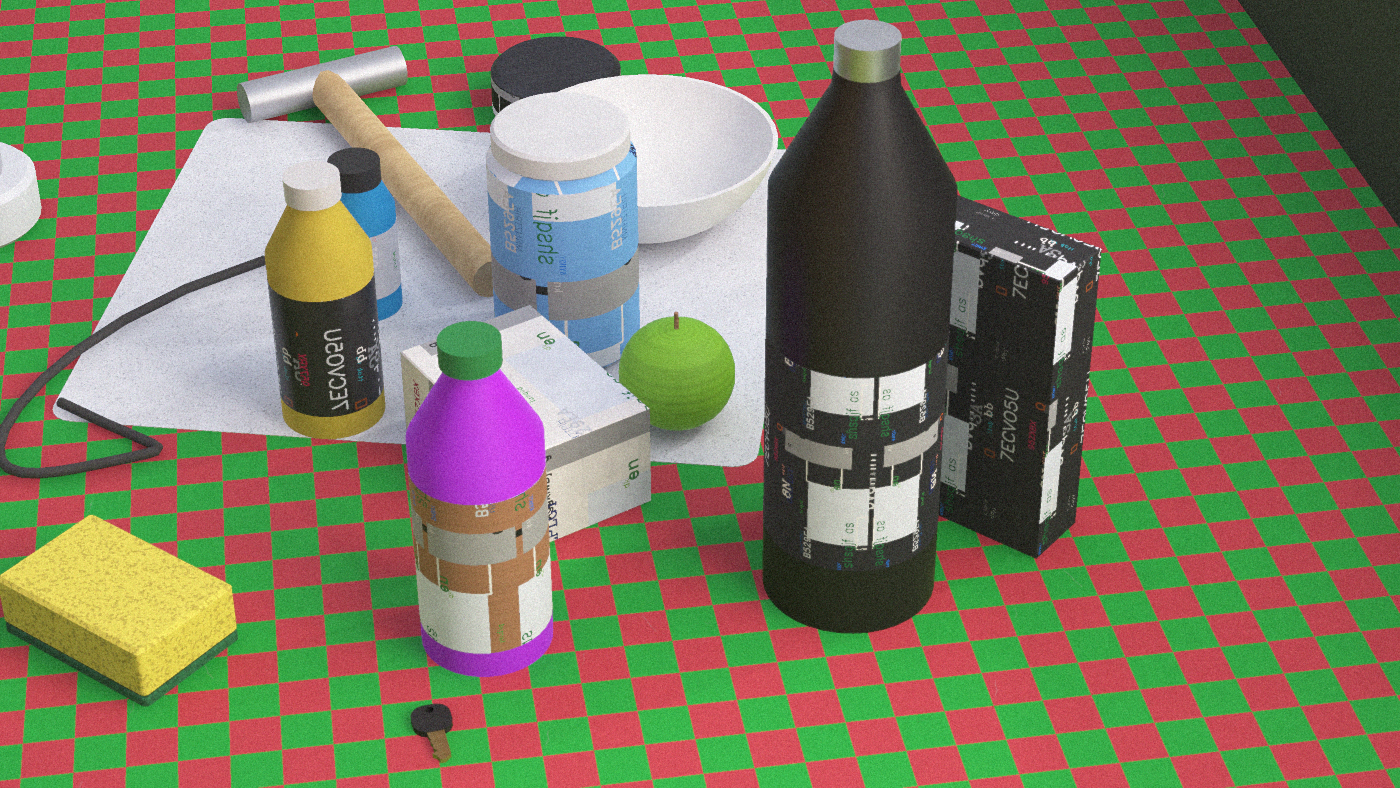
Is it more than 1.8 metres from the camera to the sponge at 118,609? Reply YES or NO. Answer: NO
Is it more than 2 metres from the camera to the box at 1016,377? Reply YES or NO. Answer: NO
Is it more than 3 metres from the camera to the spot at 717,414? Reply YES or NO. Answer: NO
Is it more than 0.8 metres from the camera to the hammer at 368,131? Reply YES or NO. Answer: YES
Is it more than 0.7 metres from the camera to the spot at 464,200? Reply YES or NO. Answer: YES
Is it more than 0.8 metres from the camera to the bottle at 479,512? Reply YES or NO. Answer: YES
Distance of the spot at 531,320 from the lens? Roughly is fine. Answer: 1.5 metres
